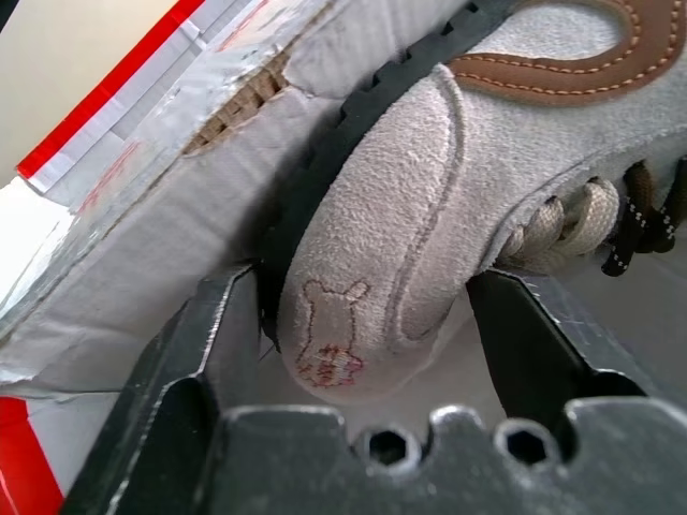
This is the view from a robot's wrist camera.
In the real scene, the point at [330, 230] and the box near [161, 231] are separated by 1.4 in, point to point.
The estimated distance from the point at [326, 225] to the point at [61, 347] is 2.5 in.
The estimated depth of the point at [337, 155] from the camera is 3.5 in.
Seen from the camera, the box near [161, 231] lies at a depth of 3.4 in.
